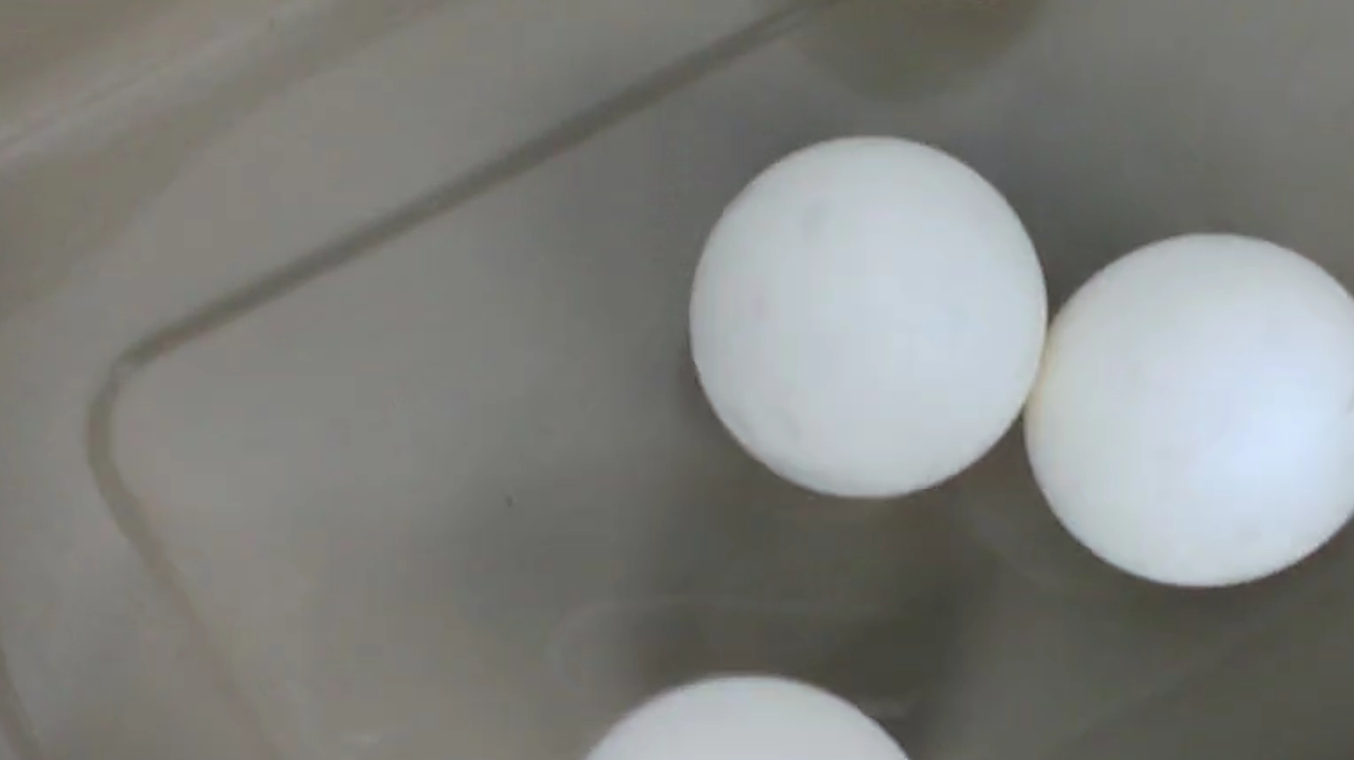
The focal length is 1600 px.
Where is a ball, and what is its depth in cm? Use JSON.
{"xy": [871, 286], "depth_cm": 17.2}
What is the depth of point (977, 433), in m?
0.176
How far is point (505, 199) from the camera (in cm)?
20.3
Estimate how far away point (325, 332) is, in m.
0.199
